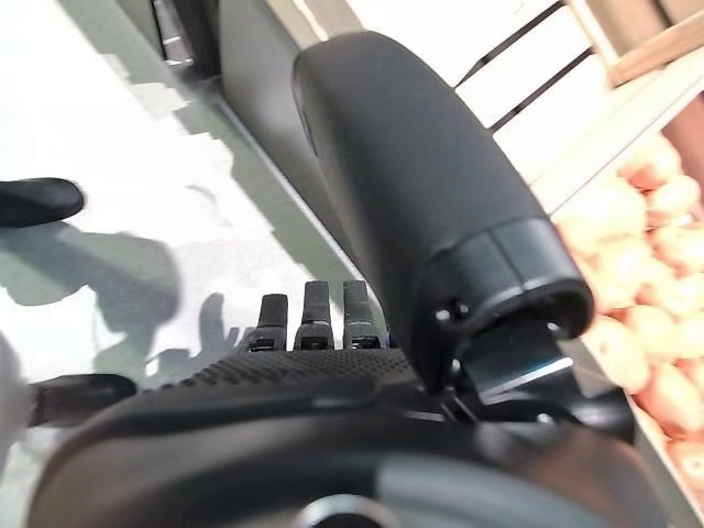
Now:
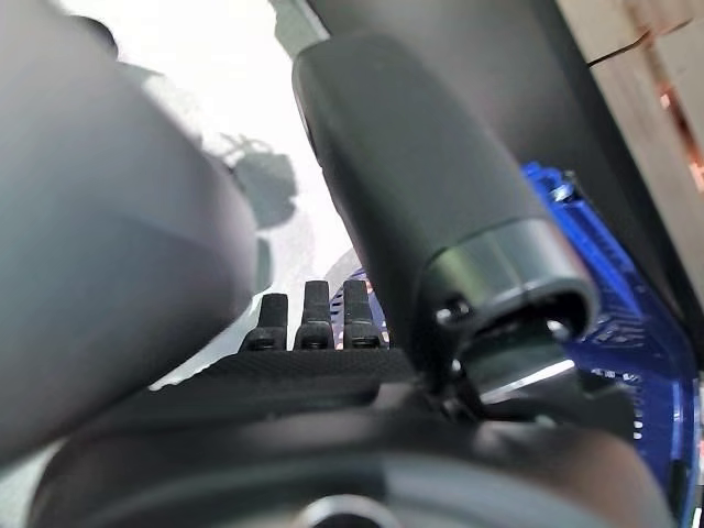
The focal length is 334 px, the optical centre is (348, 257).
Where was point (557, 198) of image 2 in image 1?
hidden
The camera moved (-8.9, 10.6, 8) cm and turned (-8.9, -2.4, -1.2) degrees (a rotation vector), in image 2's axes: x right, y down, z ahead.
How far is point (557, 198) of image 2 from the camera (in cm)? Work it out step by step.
In image 1: hidden, so can't triangulate
Depth ≈ 33.2 cm
